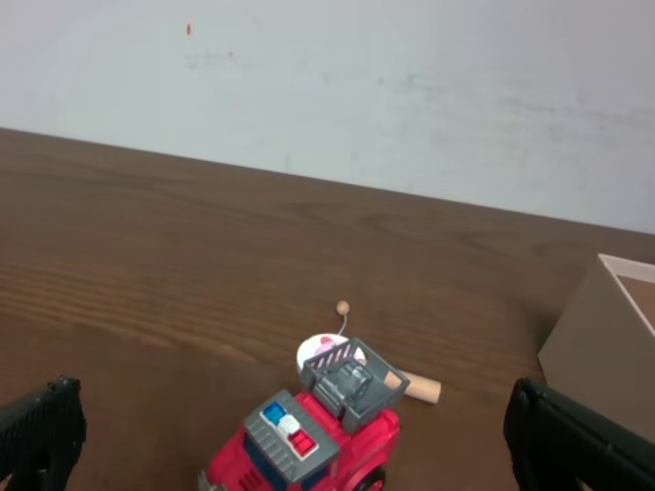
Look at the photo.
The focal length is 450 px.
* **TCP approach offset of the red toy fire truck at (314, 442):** 67 mm
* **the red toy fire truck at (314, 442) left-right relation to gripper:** right
